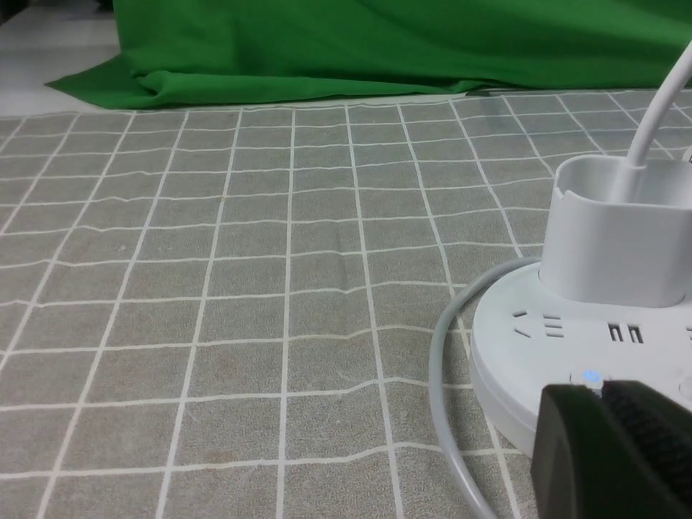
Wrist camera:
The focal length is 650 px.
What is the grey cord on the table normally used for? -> It is normally used to carry electrical power to a device.
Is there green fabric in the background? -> Yes, there is.
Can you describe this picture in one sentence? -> A white object with a round base, a cup-shaped holder and a thin stem stands on a grey cloth with white grid lines, with green fabric behind it.
Guess how far the spot at x=394, y=53 is from the lens. Tell me briefly. -> Its depth is about 24.1 inches.
